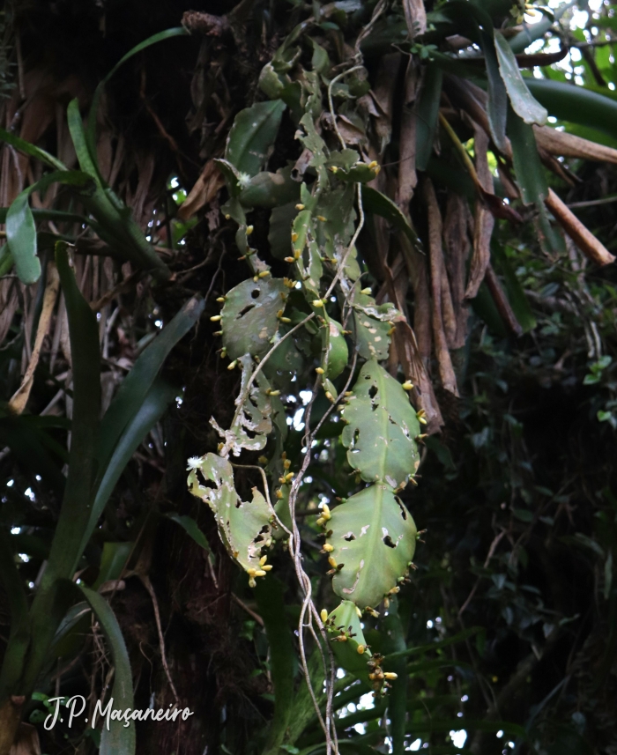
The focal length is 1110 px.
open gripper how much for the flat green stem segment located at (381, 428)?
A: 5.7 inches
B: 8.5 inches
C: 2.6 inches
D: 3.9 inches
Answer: C
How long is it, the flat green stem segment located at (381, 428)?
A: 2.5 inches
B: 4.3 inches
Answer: B
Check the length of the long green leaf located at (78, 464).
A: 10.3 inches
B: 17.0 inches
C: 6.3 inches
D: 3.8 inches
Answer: B
